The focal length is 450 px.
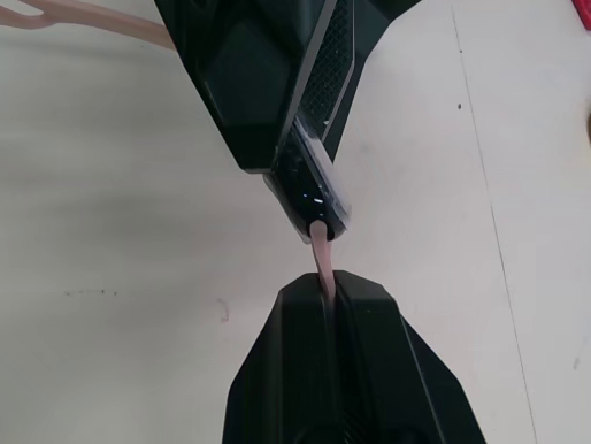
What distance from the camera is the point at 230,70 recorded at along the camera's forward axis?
0.078 metres

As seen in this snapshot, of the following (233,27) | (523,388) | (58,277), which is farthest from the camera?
(523,388)

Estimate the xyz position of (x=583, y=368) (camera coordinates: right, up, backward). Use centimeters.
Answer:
(20.2, -10.3, -31.8)

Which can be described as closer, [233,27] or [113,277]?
[233,27]

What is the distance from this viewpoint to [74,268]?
152mm

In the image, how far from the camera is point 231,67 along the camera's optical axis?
78mm

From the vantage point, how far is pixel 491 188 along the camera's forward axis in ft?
0.983

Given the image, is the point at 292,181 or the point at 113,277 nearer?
the point at 292,181

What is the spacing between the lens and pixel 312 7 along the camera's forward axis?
7.2 cm

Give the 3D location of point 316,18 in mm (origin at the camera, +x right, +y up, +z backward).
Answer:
(3, 32, -73)

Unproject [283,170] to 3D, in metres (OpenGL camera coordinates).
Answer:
(-0.002, 0.009, -0.082)

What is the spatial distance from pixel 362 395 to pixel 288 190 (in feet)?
0.125

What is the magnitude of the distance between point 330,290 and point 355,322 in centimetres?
1.2

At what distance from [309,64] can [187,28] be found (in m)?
0.022

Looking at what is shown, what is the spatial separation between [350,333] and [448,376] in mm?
16

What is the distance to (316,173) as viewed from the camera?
8.3 cm

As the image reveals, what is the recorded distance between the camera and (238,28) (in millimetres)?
75

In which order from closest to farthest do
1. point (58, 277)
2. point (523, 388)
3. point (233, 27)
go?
point (233, 27)
point (58, 277)
point (523, 388)

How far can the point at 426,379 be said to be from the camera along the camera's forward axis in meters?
0.065

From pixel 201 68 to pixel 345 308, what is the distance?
1.90 inches

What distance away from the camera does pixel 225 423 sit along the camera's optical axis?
63 mm

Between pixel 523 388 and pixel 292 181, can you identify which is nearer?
pixel 292 181
